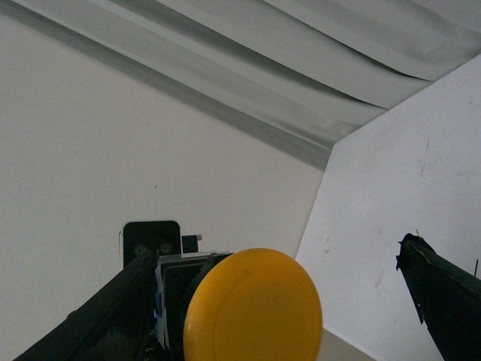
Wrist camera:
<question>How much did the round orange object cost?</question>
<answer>I can't tell from the photo.</answer>
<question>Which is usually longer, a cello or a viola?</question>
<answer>A cello</answer>
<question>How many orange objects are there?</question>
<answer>One</answer>
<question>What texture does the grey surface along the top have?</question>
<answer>Long folds or ridges</answer>
